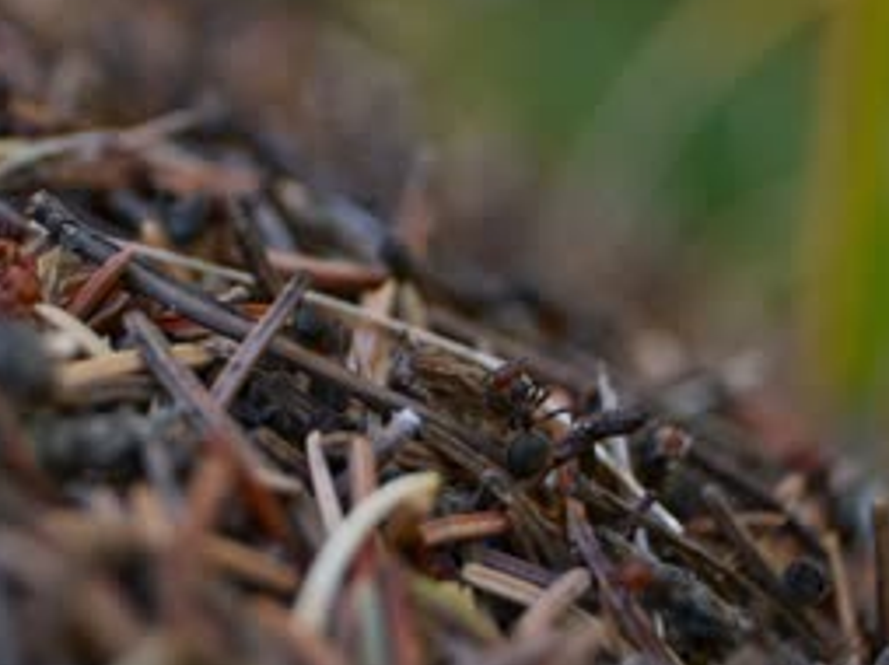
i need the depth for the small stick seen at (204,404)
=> Roughly 0.155m
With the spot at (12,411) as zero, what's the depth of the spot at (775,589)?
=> Roughly 0.030m
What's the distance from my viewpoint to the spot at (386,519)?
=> Roughly 0.154m
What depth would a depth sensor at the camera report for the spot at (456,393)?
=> Roughly 0.171m
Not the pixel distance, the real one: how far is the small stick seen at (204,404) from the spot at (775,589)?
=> Roughly 0.045m
